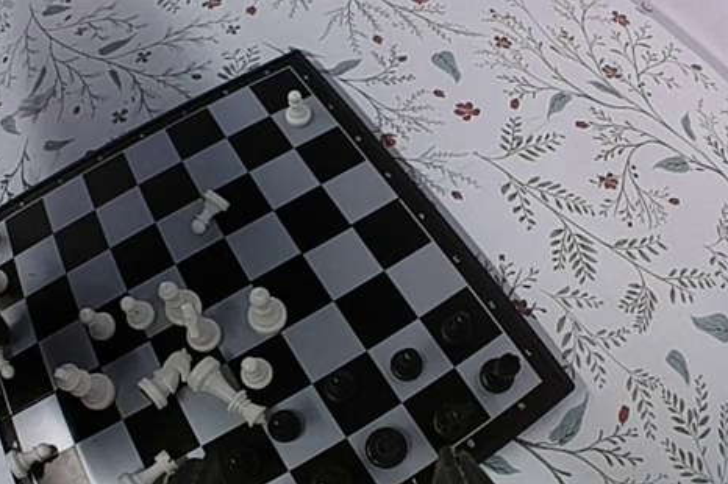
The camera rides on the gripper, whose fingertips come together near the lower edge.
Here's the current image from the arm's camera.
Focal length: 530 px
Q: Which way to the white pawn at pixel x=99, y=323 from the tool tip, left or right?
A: left
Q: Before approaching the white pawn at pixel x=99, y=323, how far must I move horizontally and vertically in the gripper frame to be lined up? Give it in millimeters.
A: left by 118 mm, down by 83 mm
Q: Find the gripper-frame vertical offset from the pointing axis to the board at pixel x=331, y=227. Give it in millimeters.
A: down by 48 mm
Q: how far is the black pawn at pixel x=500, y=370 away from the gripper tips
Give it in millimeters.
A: roughly 164 mm
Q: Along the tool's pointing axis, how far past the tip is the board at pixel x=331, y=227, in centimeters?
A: roughly 19.8 cm
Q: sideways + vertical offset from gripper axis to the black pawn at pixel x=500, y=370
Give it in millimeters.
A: right by 85 mm, down by 81 mm
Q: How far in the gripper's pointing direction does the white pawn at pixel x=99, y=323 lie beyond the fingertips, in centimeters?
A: roughly 15.2 cm
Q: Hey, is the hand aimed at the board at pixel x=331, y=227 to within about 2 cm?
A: no
